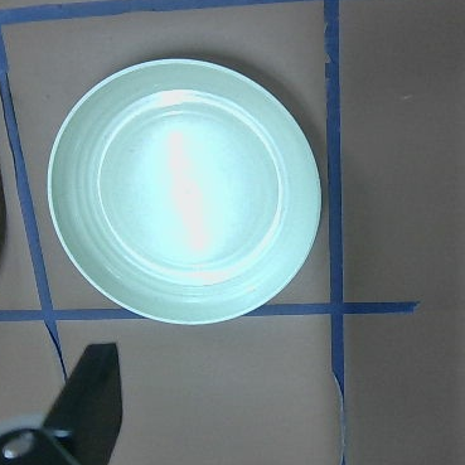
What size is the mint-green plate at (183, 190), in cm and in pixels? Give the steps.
Actual span: about 19.7 cm
Edges: (47, 192), (320, 192)
Apparent span = 320 - 47 = 273 px
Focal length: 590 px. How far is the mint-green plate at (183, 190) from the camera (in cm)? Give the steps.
Distance = focal length * actual span / apparent span = 590 * 19.7 / 273 = 42.6 cm
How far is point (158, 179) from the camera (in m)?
0.435
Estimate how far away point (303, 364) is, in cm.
48.6
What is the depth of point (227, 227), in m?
0.442
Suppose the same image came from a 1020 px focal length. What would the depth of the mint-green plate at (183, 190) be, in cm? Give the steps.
Distance = focal length * actual span / apparent span = 1020 * 19.7 / 273 = 73.6 cm
